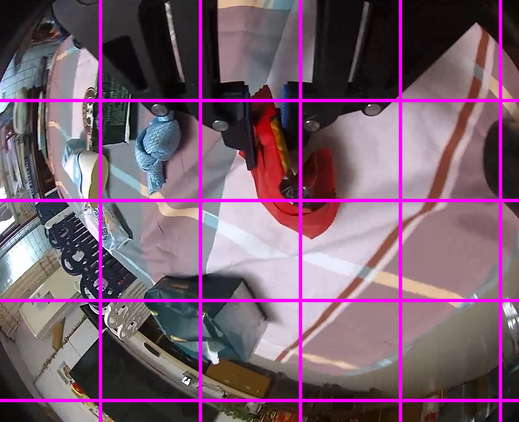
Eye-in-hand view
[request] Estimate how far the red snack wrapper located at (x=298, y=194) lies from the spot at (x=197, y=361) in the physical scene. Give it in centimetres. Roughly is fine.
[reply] About 217 centimeters.
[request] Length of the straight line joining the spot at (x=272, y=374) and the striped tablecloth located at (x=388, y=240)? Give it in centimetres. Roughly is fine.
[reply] About 217 centimeters.
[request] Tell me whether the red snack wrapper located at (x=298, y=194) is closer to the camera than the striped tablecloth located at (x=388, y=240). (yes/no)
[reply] Yes.
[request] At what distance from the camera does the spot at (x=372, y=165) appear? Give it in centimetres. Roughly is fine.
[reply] About 12 centimeters.
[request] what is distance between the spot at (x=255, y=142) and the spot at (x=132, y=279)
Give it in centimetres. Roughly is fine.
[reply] About 158 centimeters.
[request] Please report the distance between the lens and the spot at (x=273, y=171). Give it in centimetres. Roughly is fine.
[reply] About 9 centimeters.
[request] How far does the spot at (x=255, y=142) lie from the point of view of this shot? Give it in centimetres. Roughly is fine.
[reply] About 9 centimeters.
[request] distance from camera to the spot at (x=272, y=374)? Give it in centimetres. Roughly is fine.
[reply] About 156 centimeters.
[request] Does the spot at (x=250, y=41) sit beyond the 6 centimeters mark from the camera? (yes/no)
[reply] Yes.
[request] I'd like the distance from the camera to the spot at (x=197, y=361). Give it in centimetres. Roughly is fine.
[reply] About 149 centimeters.
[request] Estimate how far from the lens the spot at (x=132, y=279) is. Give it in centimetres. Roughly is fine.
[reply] About 118 centimeters.
